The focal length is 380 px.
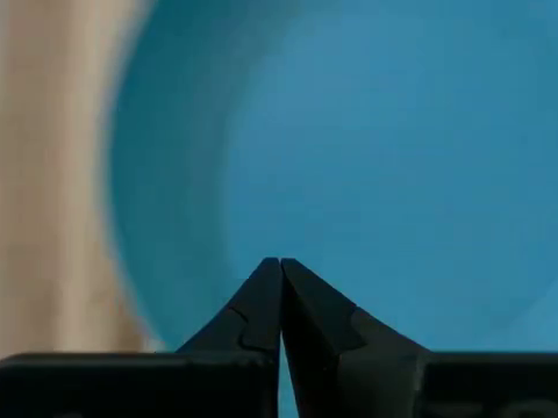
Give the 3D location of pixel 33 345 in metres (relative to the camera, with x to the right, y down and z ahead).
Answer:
(-0.122, 0.068, 0.176)

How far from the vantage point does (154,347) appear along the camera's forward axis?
0.585 ft

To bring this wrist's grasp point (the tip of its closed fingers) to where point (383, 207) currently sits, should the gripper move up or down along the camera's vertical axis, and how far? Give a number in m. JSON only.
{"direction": "up", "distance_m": 0.021}

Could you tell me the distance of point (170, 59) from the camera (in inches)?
6.75

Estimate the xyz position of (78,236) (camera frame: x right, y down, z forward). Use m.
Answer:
(-0.098, 0.013, 0.176)

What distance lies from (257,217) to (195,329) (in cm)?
6.0

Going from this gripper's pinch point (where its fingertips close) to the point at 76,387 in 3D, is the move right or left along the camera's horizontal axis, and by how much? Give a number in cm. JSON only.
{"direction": "left", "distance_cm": 2.0}

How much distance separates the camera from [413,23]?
18.1cm

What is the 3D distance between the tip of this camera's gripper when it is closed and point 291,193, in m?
0.075

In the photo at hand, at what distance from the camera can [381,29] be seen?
180mm

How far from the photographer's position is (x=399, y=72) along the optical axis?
181 mm

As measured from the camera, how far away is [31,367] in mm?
32

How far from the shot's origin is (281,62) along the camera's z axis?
17.8 centimetres

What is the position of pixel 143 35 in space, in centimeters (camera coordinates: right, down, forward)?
(-6.3, -8.0, 16.9)

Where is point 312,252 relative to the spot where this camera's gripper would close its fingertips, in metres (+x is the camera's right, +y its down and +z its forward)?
(0.013, 0.001, 0.071)

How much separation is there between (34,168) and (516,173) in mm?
231

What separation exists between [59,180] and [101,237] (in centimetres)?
3.4

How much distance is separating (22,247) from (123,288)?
55 millimetres

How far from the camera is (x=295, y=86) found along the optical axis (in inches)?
7.04

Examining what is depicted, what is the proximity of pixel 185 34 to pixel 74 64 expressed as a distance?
56mm

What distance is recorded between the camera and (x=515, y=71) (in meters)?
0.183

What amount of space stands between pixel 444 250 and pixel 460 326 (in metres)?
0.038
